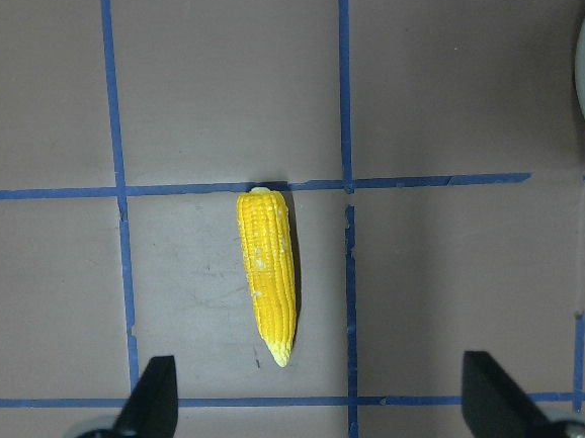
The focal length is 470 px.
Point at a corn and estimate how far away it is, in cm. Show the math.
Location: (263, 226)
Edge pixels: (259, 187), (279, 364)
Size in pixels = √((279 - 259)² + (364 - 187)²) = 178 px
True size ≈ 18.4 cm
Depth = focal length × true size / size in pixels = 470 × 18.4 / 178 = 48.6 cm
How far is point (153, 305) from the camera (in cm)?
51.5
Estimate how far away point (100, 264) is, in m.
0.511
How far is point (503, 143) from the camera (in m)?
0.476
